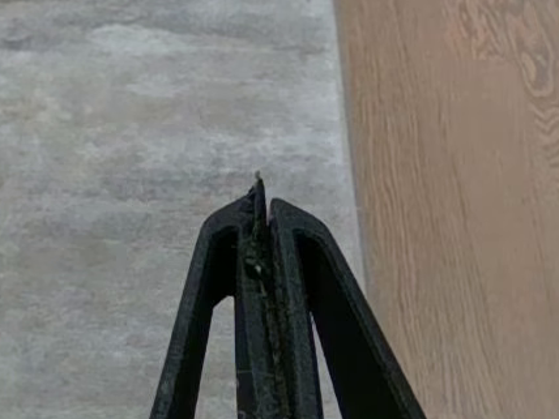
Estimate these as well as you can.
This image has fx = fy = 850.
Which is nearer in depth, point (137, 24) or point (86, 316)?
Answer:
point (86, 316)
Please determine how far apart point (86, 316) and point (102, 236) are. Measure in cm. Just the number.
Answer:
12.1
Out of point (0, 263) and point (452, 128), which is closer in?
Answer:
point (0, 263)
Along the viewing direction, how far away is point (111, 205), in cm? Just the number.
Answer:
105.5
